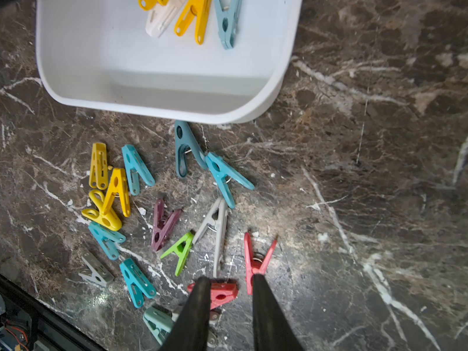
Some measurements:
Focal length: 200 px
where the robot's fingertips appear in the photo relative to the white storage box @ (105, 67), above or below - below
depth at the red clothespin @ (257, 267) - 7.5 in
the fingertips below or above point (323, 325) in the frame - above
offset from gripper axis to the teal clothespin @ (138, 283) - 4.4 in left / 5.0 in down
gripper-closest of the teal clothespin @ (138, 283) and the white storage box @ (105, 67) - the teal clothespin
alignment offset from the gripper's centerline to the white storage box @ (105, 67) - 6.1 in left / 3.5 in up
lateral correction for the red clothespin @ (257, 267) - right
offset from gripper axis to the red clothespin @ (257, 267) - 1.0 in right / 2.8 in down
